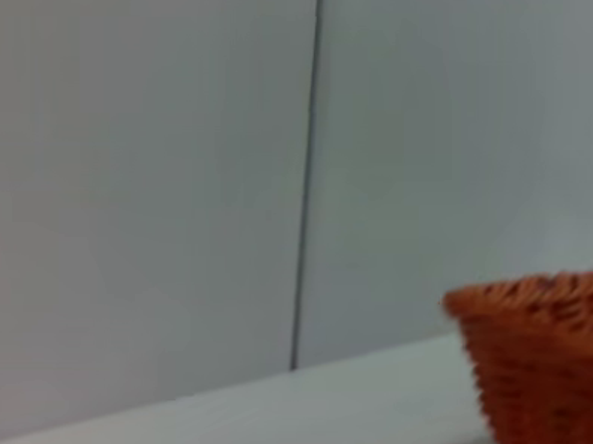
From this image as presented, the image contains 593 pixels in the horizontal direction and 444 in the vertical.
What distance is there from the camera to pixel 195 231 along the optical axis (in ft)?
1.576

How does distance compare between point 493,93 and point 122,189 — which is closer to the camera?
point 122,189

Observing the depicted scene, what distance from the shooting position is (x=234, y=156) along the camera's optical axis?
48.3 centimetres

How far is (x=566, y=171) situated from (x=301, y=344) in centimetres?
24.6

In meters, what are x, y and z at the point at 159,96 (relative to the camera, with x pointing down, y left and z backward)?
(-0.062, 0.067, -0.445)

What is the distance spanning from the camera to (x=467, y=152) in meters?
0.592

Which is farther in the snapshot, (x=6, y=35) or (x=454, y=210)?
(x=454, y=210)

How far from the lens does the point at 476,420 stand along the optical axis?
1.755 feet

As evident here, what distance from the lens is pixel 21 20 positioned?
39.3 cm

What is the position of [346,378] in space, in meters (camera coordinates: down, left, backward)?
(0.095, -0.030, -0.562)

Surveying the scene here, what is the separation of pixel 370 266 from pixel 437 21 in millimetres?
153

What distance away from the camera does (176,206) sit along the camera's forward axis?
469 mm

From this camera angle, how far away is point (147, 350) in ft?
1.574

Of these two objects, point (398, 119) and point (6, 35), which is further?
point (398, 119)

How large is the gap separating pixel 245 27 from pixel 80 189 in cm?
12.0

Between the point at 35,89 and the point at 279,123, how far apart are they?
0.142 meters

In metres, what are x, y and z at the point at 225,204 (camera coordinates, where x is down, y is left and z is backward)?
(-0.009, 0.038, -0.488)

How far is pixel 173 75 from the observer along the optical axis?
447 mm

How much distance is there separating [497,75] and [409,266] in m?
0.136

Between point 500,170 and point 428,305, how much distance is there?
10.3cm

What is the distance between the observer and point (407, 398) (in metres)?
0.554
